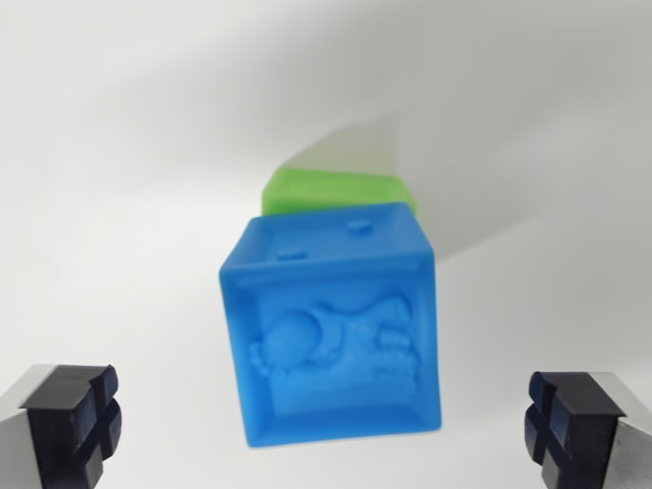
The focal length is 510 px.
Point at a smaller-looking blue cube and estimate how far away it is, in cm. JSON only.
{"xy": [329, 289], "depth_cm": 13.4}
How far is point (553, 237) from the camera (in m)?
0.23
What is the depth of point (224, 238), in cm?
23.3
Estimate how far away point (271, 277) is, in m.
0.13
